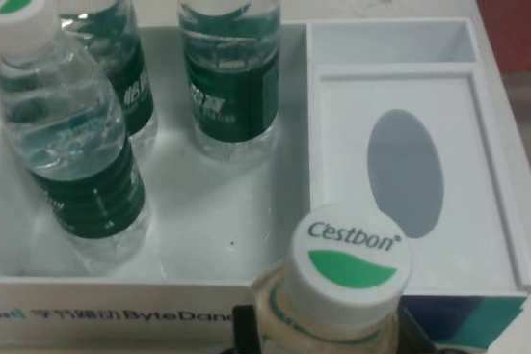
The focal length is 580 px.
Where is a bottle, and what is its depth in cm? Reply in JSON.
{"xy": [232, 36], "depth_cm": 33.2}
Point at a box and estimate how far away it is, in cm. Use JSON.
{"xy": [225, 219], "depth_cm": 40.6}
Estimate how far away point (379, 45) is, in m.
0.399
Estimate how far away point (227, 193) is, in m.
0.417
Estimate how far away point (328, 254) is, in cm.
14.9
